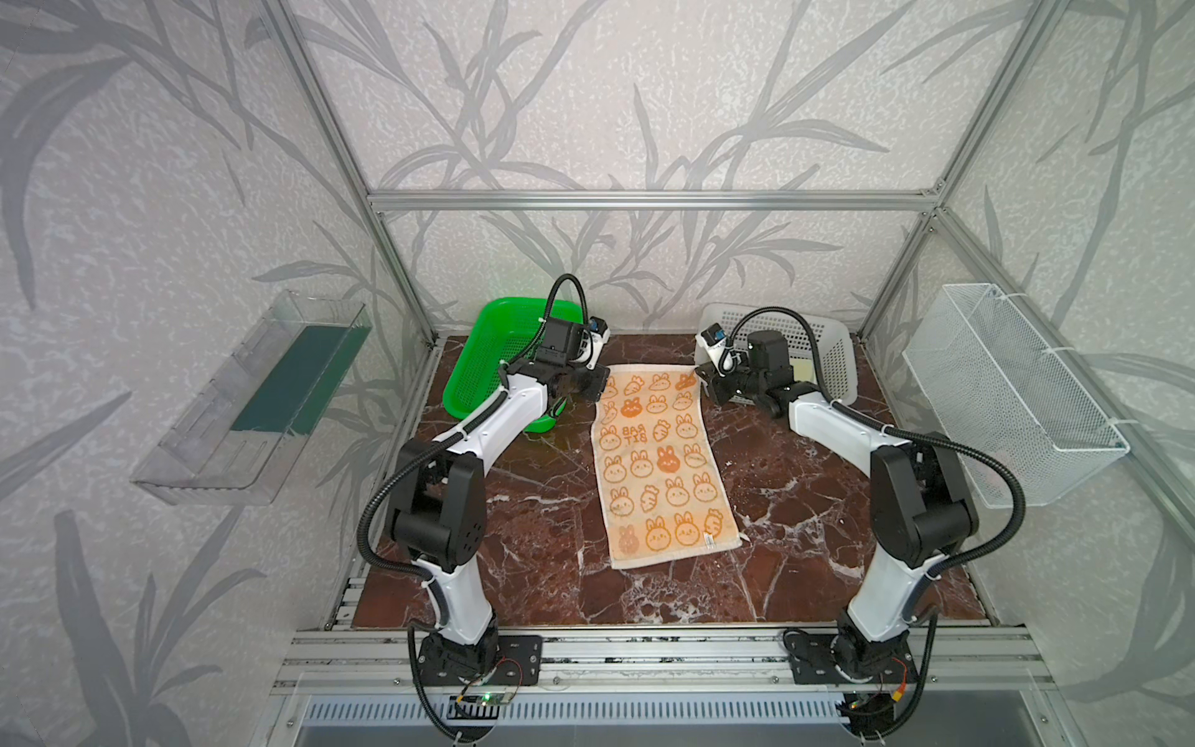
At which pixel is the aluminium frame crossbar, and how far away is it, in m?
(928, 202), 0.964 m
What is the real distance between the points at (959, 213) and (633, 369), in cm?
74.3
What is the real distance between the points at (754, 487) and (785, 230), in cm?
58.5
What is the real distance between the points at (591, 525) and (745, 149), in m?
0.808
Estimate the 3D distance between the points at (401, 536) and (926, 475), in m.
0.611
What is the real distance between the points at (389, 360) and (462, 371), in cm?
20.2
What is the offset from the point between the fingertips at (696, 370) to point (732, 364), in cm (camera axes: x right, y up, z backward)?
4.9, 0.9, 10.9
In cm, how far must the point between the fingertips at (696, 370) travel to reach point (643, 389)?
12.1
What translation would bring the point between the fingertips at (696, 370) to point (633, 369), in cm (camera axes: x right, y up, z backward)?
-13.0, 0.1, 0.2
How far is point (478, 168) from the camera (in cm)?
92.9
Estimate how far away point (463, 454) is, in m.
0.506
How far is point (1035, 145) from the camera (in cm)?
76.6
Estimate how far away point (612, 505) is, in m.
0.929
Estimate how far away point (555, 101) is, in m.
0.840
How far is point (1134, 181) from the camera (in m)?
0.621
